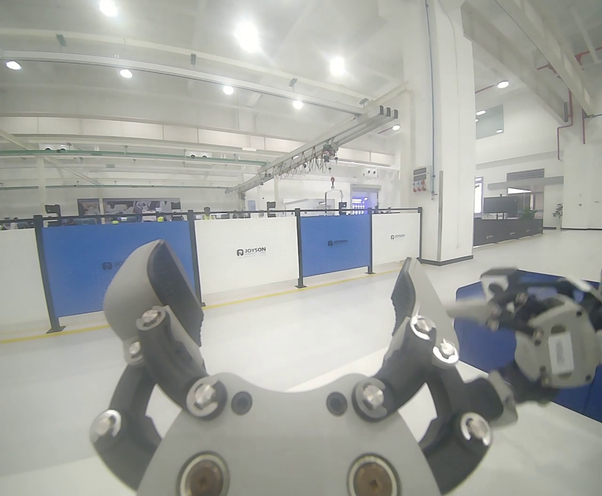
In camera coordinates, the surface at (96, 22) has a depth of 2.68 metres.
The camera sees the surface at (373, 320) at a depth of 2.28 metres.
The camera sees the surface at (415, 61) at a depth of 3.74 metres.
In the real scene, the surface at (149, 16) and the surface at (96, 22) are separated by 0.73 metres, point to point.
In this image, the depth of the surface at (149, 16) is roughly 2.83 metres.
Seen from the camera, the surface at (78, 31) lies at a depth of 2.72 metres.
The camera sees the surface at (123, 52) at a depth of 3.09 metres.
